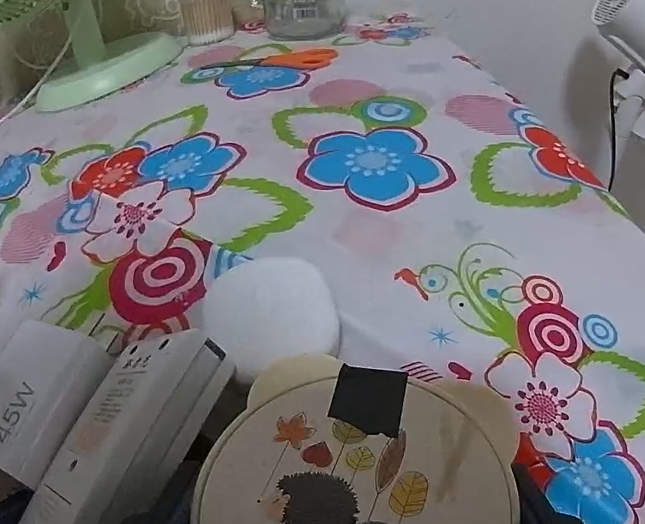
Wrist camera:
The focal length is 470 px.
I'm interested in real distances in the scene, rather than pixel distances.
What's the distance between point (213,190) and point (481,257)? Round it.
0.14 m
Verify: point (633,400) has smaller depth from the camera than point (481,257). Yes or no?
yes
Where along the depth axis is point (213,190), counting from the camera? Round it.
0.24 m
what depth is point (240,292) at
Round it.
0.16 m
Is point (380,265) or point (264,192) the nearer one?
point (380,265)
